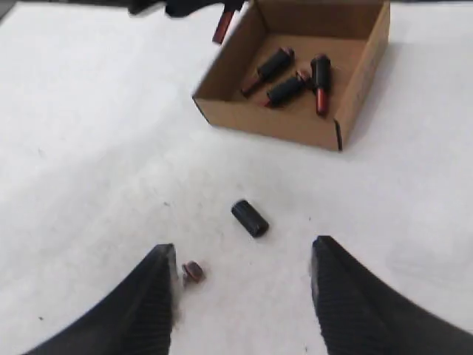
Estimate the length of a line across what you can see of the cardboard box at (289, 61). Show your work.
True span ≈ 15.8 cm
Edge pixels: (223, 47), (372, 79)
Span in pixels = sqrt((372 - 223)^2 + (79 - 47)^2) = 152 px
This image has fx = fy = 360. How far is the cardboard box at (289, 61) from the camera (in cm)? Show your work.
Depth = focal length * true span / span in pixels = 360 * 15.8 / 152 = 37.4 cm
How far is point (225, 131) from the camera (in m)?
0.390
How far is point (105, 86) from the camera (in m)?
0.503
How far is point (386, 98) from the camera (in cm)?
35.0
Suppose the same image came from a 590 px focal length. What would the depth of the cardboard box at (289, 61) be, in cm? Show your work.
Depth = focal length * true span / span in pixels = 590 * 15.8 / 152 = 61.3 cm
